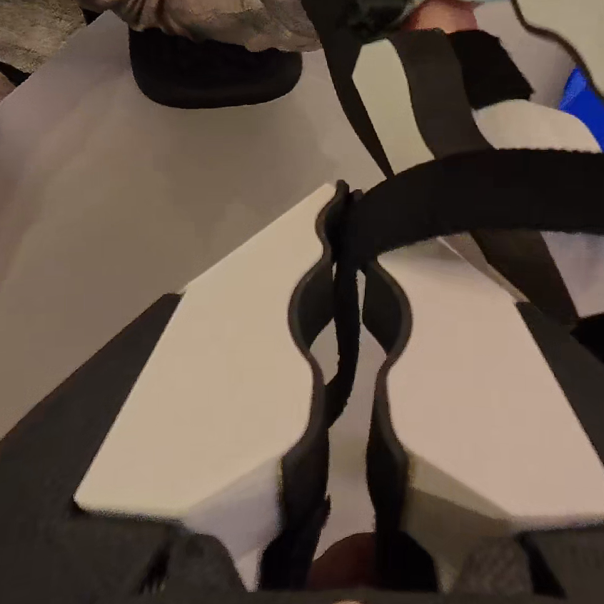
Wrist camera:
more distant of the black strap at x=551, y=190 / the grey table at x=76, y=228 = The grey table
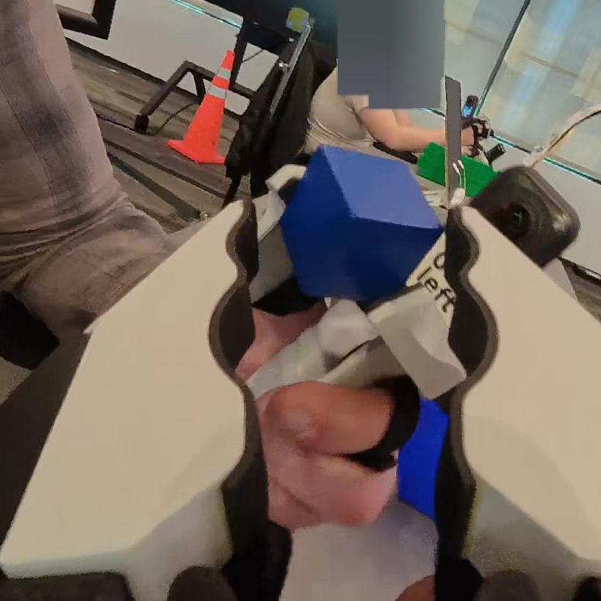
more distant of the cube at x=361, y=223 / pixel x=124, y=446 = The cube at x=361, y=223
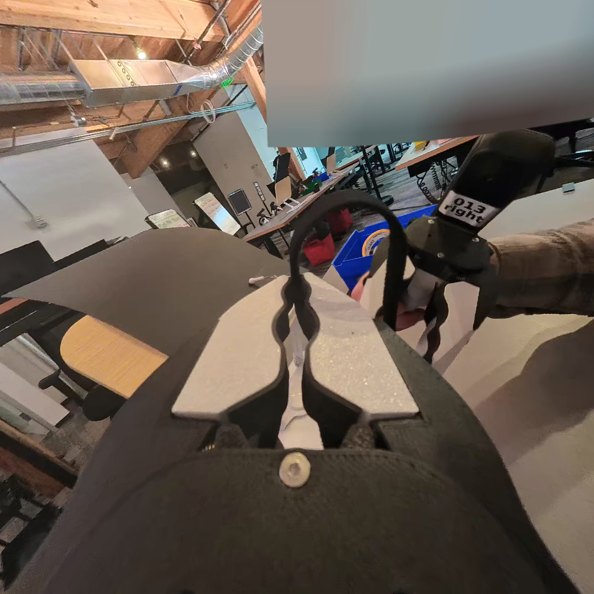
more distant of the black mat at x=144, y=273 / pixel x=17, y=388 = Pixel x=17, y=388
